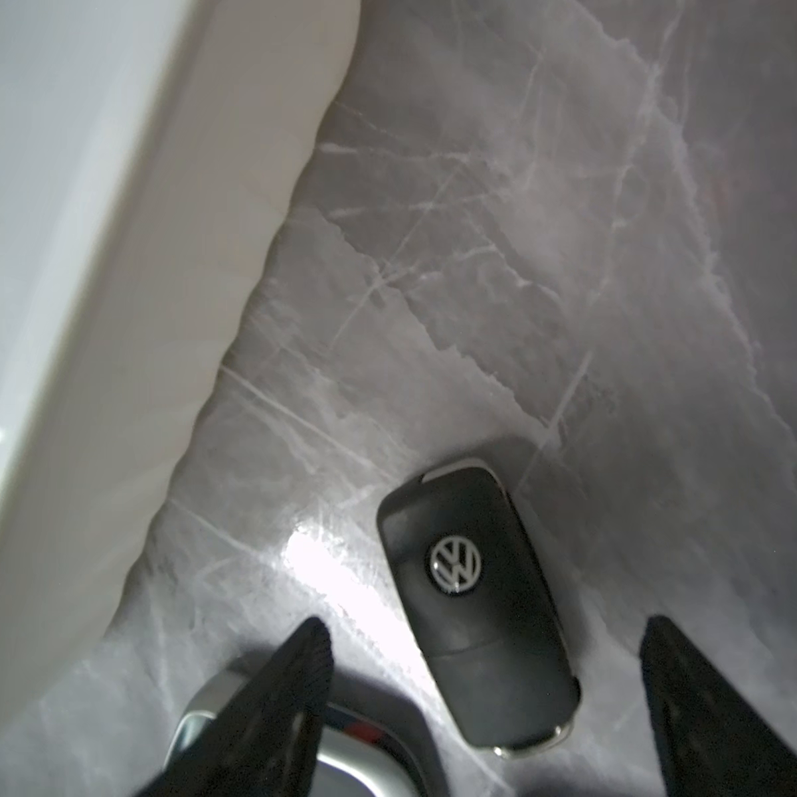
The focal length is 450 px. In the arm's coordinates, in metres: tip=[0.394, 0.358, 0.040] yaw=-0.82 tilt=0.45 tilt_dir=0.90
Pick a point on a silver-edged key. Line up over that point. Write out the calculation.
Silver-edged key: at (366, 759)
Where the gripper would land: (471, 623)
Gap right in the picture ≈ -0.028 m
Gap up in the picture ≈ -0.039 m
Picture right, in the arm's axes = (cos(yaw), sin(yaw)) = (cos(-0.82), sin(-0.82)) = (0.682, -0.731)
Picture up, in the arm's axes = (-sin(yaw), cos(yaw)) = (0.731, 0.682)
Move = gap right * picture right + gap up * picture up = -0.028 * (0.682, -0.731) + (-0.039) * (0.731, 0.682) = (-0.048, -0.006) m
New position = tip + move = (0.394, 0.358) + (-0.048, -0.006) = (0.346, 0.352) m
Length of the move = sqrt((-0.048)^2 + (-0.006)^2) = 0.048 m
Lined up before moving (within 0.02 m)? 0.048 >= 0.02, so no
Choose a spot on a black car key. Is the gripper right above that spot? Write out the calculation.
Black car key: at (477, 593)
Where the gripper would land: (471, 623)
Gap right in the picture ≈ 0.001 m
Gap up in the picture ≈ 0.007 m
Picture right, in the arm's axes = (cos(yaw), sin(yaw)) = (cos(-0.82), sin(-0.82)) = (0.682, -0.731)
Picture up, in the arm's axes = (-sin(yaw), cos(yaw)) = (0.731, 0.682)
Move = gap right * picture right + gap up * picture up = 0.001 * (0.682, -0.731) + 0.007 * (0.731, 0.682) = (0.006, 0.004) m
New position = tip + move = (0.394, 0.358) + (0.006, 0.004) = (0.400, 0.362) m
Length of the move = sqrt(0.006^2 + 0.004^2) = 0.007 m
Lined up (within 0.02 m)? 0.007 < 0.02, so yes
